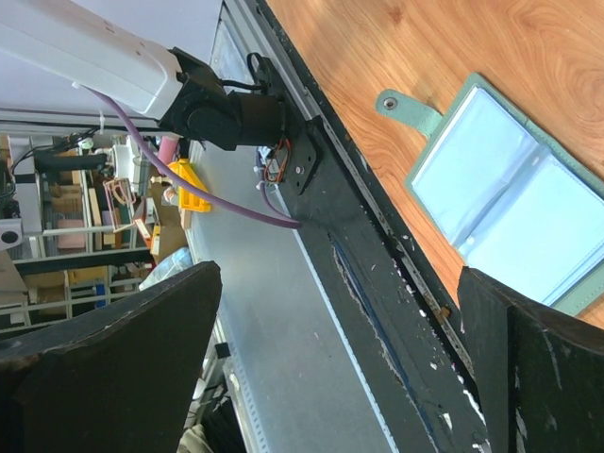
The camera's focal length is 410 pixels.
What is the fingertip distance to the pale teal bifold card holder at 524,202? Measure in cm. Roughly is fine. 15
